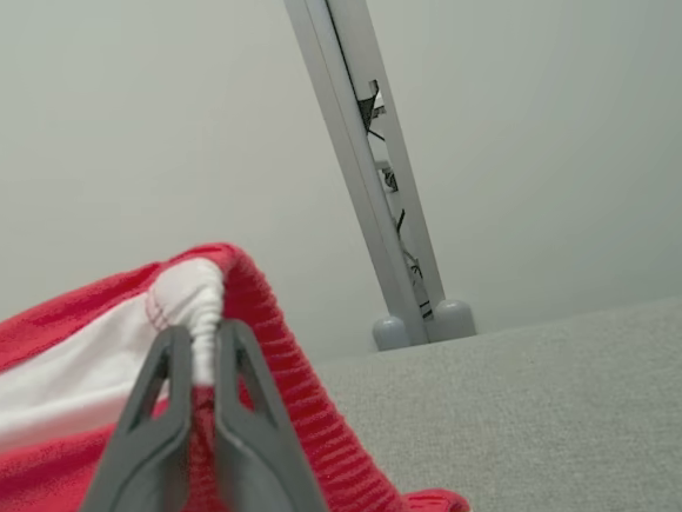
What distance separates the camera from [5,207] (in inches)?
26.10

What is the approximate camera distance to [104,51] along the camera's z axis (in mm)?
591

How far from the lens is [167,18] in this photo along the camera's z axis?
0.58 m

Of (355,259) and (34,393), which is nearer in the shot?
(34,393)

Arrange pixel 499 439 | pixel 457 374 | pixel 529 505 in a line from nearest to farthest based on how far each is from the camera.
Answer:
pixel 529 505
pixel 499 439
pixel 457 374

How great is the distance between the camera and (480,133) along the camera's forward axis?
0.63 meters

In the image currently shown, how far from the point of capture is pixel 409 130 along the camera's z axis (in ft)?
2.06

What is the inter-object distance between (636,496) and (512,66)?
0.44m

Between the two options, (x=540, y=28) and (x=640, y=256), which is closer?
(x=540, y=28)

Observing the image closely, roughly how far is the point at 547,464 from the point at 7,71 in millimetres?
637

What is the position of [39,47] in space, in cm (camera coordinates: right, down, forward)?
(-32.6, -23.2, 59.0)

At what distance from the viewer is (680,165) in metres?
0.63

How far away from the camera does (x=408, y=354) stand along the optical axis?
1.352 feet

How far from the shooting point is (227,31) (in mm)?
585

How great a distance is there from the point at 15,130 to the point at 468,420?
23.00 inches

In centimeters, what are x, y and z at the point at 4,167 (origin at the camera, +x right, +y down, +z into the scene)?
(-40.6, -11.2, 64.3)

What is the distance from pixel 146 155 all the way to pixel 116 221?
9.2 cm

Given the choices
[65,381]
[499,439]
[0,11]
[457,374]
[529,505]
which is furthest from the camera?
[0,11]

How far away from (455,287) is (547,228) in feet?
0.36

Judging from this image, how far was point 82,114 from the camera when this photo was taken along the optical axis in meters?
0.62

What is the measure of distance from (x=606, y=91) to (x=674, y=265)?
0.20m

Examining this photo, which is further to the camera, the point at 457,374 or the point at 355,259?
the point at 355,259

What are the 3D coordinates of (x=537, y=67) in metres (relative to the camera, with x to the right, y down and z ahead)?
(0.174, -0.172, 0.599)
